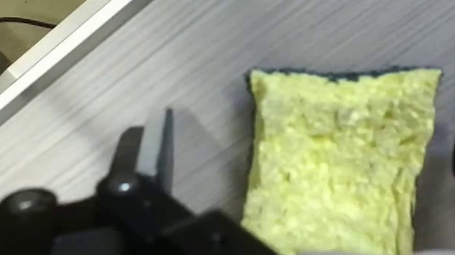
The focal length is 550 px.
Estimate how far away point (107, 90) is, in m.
0.164
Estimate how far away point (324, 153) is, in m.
0.151
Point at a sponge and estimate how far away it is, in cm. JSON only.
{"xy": [343, 126], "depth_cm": 15.0}
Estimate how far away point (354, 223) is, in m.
0.148
